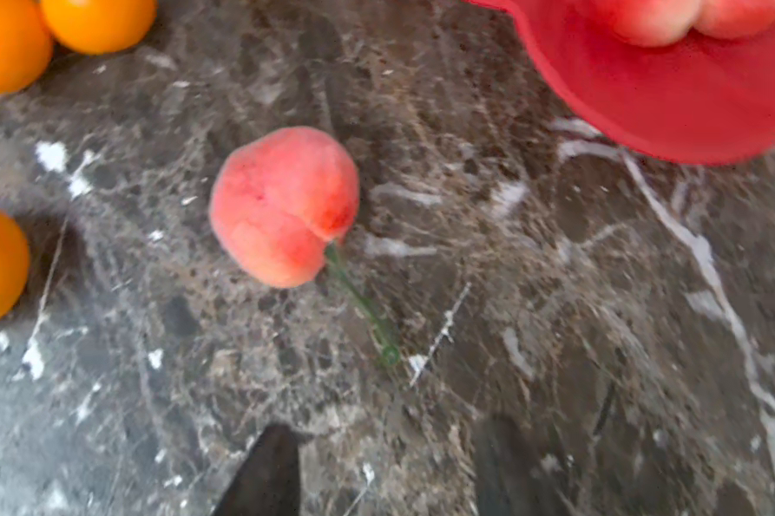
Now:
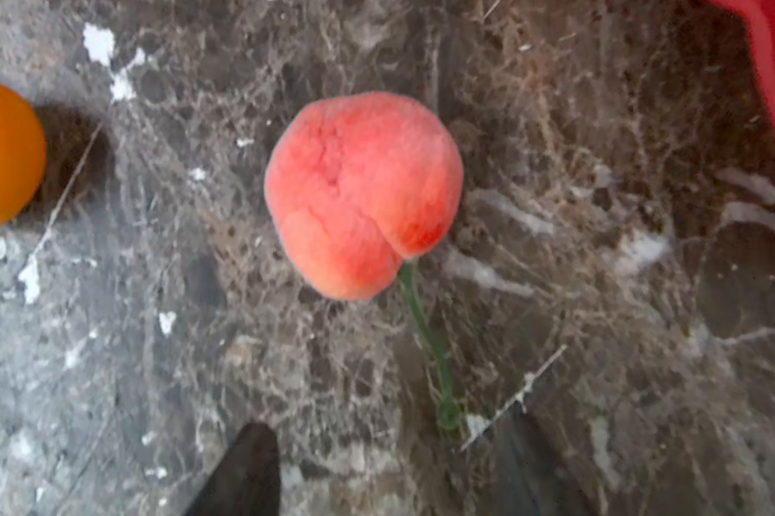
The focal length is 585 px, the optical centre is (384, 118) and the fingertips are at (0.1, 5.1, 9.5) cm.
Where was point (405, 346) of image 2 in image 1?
[350, 320]
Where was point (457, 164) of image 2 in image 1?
[349, 163]
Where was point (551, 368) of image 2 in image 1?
[463, 302]
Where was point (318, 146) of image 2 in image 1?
[243, 177]
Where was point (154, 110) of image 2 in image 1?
[109, 195]
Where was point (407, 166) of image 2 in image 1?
[311, 171]
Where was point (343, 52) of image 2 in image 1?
[251, 111]
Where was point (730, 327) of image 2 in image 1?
[584, 233]
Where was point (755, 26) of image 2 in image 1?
[517, 17]
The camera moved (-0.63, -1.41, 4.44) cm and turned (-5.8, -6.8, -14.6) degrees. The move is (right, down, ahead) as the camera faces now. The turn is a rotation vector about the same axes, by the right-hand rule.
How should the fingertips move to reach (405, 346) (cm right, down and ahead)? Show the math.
In image 1: (350, 320)
Lens distortion: small
Corrected for the turn = (350, 320) rotated by (5.8, 6.8, 14.6) degrees = (378, 250)
Disparity in y = 250 − 346 = -96 px
Pixels from centre = 250 − 118 = 132 px
Depth = (focal length × move down − pixels from centre × move ahead) / disparity = (585 × (-1.41) − 132 × 4.44) / (-96) = (-824.85 − 586.08) / (-96) = -1410.93 / (-96) = 14.7 cm
Right of the camera ≈ 0.5 cm
Down from the camera ≈ 5.3 cm
From the fingertips = (right, down, depth) − fingertips = (0.5, 5.3, 14.7) − (0.1, 5.1, 9.5) = (0.4, 0.2, 5.2) cm
Between the fingers? no
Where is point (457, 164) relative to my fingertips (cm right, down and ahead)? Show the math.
In image 1: (349, 163)
Lens distortion: small
Corrected for the turn = (349, 163) rotated by (5.8, 6.8, 14.6) degrees = (415, 103)
Disparity in y = 103 − 164 = -61 px
Pixels from centre = 103 − 118 = -15 px
Depth = (focal length × move down − pixels from centre × move ahead) / disparity = (585 × (-1.41) − (-15) × 4.44) / (-61) = (-824.85 − (-66.6)) / (-61) = -758.25 / (-61) = 12.4 cm
Right of the camera = (x − centre x) × depth / focal length = (457 − 384) × 12.4 / 585 = 1.5 cm
Down from the camera = (y − centre y) × depth / focal length = (164 − 118) × 12.4 / 585 = 1.0 cm
From the fingertips = (right, down, depth) − fingertips = (1.5, 1.0, 12.4) − (0.1, 5.1, 9.5) = (1.4, -4.1, 2.9) cm
Between the fingers? no
